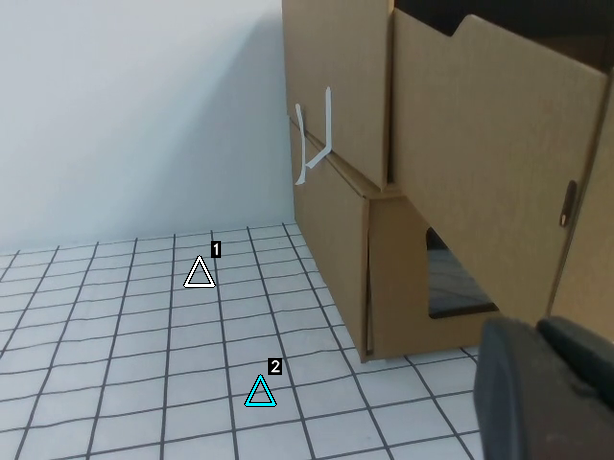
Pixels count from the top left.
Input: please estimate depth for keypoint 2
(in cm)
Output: It's 42.3 cm away.
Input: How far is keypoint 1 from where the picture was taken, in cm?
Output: Somewhere near 62.0 cm.
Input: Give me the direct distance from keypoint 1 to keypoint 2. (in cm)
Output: Estimated: 22.6 cm.
